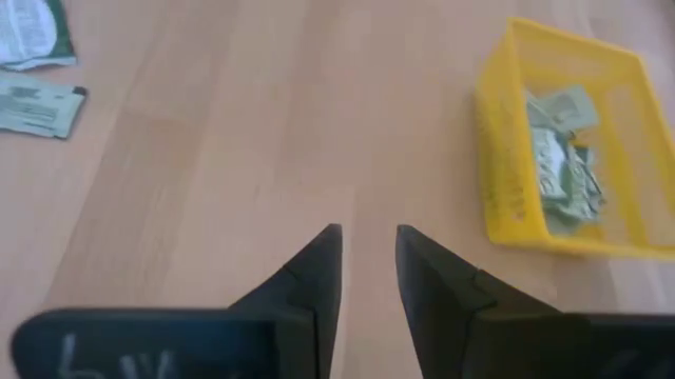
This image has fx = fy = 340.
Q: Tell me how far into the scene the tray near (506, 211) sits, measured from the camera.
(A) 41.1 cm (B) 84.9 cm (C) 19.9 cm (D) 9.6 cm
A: C
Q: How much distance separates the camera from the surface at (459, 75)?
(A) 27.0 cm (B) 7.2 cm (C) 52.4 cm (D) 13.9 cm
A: A
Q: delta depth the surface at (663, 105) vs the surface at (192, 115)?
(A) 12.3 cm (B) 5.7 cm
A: A
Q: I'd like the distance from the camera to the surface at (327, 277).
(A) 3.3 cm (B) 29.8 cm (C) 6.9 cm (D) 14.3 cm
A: C
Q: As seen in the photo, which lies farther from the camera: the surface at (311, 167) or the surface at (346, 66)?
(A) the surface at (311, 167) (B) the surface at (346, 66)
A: B
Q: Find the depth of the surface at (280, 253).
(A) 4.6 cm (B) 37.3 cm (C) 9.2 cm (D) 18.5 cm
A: D
